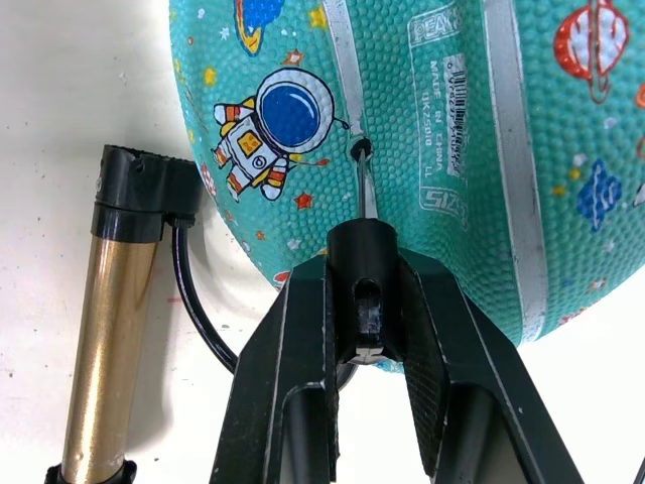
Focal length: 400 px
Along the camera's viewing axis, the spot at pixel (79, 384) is 18.2 cm out.
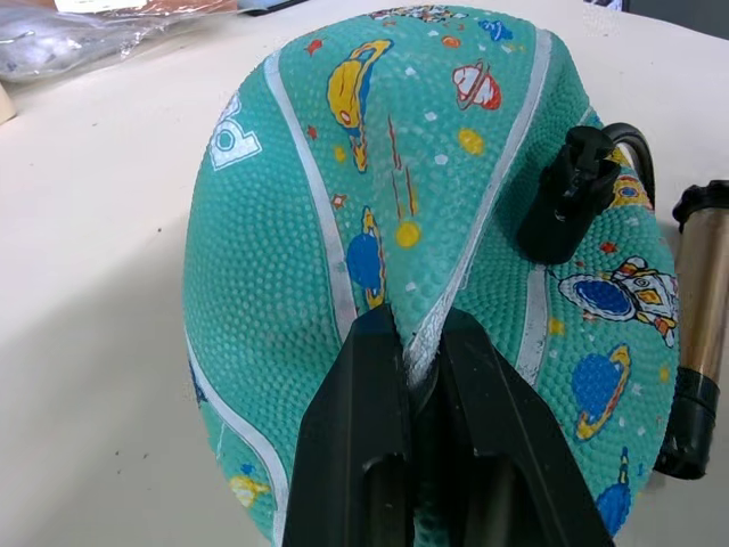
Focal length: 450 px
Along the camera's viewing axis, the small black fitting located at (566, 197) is 11.6 cm out.
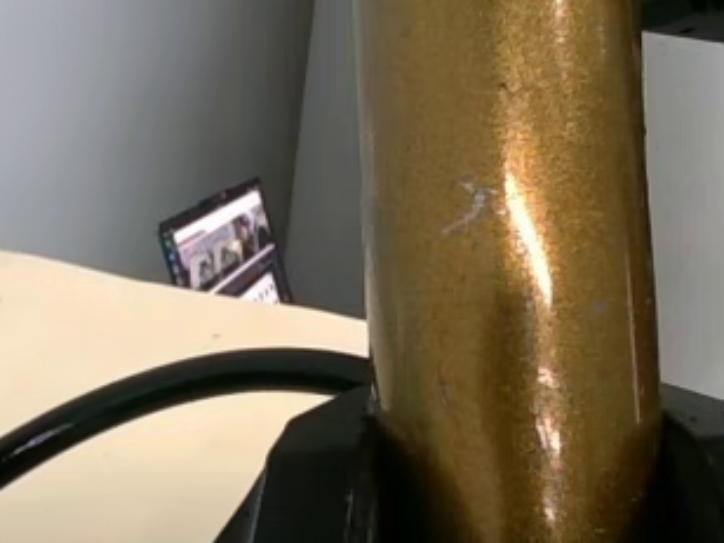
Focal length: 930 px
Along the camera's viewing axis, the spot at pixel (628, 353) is 7.6 cm out.
